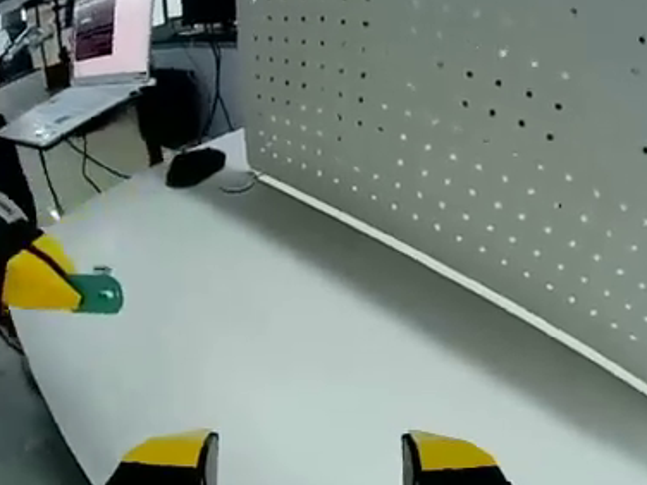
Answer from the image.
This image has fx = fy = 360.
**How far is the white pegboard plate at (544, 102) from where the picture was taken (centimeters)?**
22.5

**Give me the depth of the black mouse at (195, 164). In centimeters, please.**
52.6

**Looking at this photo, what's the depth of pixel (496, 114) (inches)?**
10.2

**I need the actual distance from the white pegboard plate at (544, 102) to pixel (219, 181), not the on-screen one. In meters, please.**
0.431

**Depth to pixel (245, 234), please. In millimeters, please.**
415

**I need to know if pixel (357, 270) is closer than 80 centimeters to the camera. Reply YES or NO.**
YES

